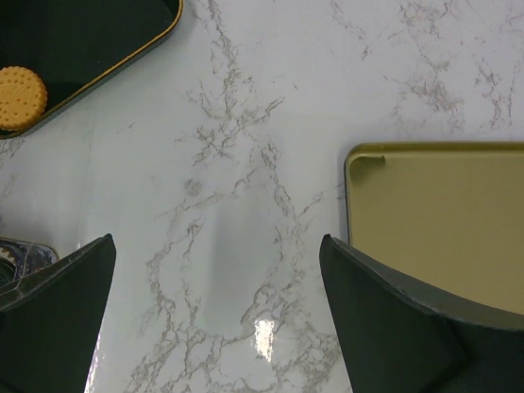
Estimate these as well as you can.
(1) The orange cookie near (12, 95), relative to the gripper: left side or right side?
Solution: Left.
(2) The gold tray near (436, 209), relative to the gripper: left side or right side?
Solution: Right.
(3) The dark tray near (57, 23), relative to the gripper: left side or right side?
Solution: Left.
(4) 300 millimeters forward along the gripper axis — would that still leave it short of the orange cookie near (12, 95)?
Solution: Nope.
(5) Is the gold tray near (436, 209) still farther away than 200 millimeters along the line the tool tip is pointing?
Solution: Nope.
